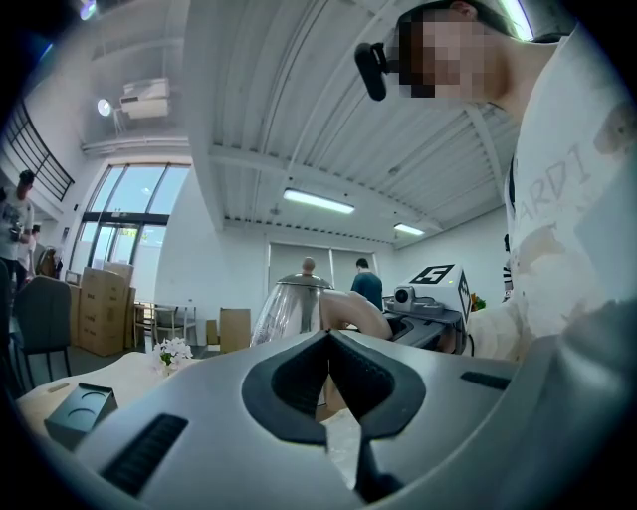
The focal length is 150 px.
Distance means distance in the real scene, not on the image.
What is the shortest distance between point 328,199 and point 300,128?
3.574 ft

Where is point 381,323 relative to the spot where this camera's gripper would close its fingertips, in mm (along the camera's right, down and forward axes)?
(62, 25, 49)

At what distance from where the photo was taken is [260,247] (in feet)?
11.057

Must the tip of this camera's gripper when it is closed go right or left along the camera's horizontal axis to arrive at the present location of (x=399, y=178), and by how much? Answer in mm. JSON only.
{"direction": "right", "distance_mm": 1329}

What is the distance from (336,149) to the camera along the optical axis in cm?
174.7

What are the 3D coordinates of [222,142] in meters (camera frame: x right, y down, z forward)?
(-1.248, -1.422, 1.427)

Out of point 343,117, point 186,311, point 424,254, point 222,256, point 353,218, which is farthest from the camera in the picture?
point 424,254

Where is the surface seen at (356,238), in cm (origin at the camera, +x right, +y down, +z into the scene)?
(114.4, -55.2, 477.7)

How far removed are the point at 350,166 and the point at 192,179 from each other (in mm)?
3764

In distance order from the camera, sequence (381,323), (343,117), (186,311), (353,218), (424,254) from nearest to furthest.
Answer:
(381,323) → (343,117) → (186,311) → (353,218) → (424,254)

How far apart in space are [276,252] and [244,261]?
78.9 cm

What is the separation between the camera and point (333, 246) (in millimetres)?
4295

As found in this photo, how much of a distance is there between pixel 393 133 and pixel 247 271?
357.1 cm

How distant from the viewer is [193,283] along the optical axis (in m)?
2.536

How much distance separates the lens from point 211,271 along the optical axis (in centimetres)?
276.8

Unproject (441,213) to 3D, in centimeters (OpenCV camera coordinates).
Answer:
(314.0, -110.0, 325.5)

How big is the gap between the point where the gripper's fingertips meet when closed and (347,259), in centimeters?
445.2

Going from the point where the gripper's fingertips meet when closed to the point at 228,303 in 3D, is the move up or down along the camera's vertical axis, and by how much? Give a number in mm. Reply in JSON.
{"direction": "down", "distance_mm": 956}

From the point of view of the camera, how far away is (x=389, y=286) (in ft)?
16.244

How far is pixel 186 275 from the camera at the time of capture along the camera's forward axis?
8.187 feet

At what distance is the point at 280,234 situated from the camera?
144.10 inches

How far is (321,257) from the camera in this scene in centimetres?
413.1

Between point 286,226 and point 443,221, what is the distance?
4504mm

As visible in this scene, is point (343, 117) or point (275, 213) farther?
point (275, 213)

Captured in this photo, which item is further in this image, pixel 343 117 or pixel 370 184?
pixel 370 184

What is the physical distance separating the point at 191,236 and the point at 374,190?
389.3cm

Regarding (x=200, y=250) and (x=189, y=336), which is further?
(x=200, y=250)
